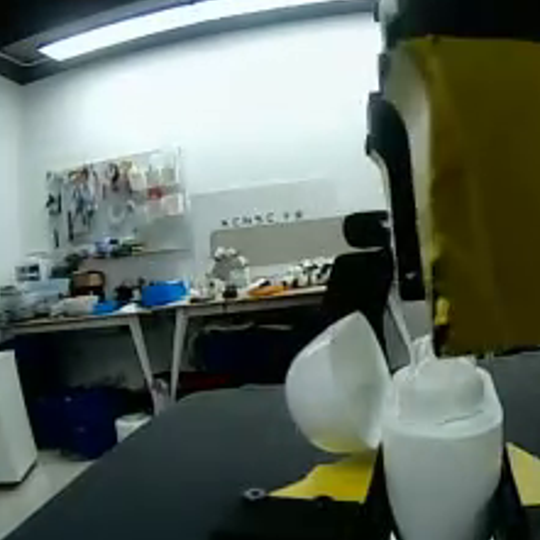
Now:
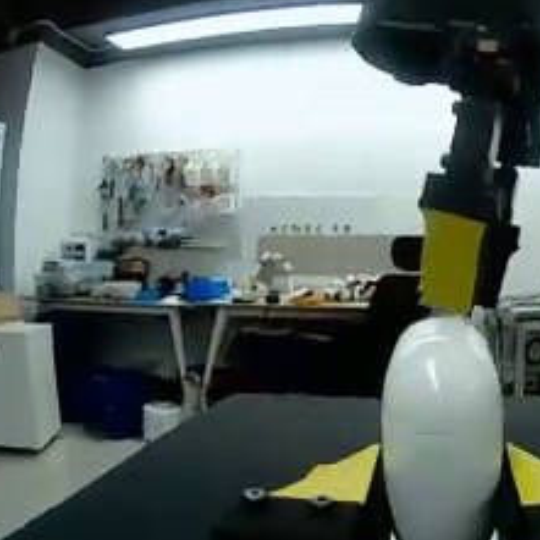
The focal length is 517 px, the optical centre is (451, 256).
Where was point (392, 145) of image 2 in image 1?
[329, 125]
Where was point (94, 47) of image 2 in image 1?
[28, 62]
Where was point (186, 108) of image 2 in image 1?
[125, 113]
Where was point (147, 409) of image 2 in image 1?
[119, 424]
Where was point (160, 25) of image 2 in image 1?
[92, 31]
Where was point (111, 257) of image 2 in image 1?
[65, 274]
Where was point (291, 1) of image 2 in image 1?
out of view
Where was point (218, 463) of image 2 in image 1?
[171, 469]
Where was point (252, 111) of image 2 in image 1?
[191, 106]
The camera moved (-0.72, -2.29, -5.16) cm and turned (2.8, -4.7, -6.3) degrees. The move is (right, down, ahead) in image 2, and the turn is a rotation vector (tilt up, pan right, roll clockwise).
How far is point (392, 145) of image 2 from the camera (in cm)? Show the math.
Match in image 1: (329, 125)
Lens distortion: too large to triangulate
Depth ~ 321.9 cm
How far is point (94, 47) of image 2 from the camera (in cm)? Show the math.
Match in image 1: (28, 62)
Lens distortion: too large to triangulate
Depth ~ 303.4 cm
